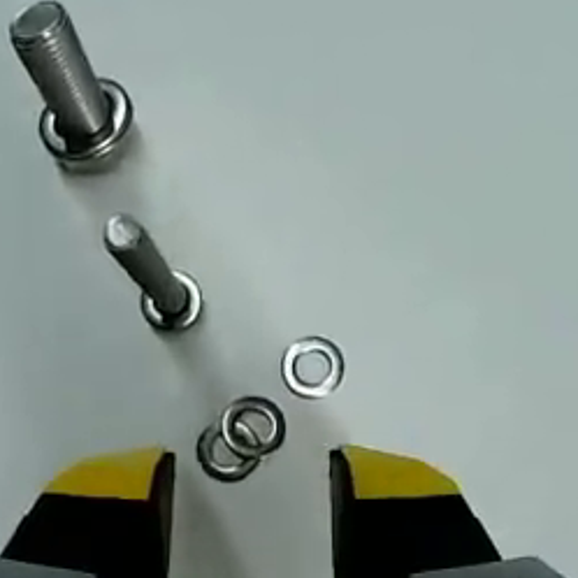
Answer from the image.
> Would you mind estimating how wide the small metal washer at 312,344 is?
1.9 centimetres
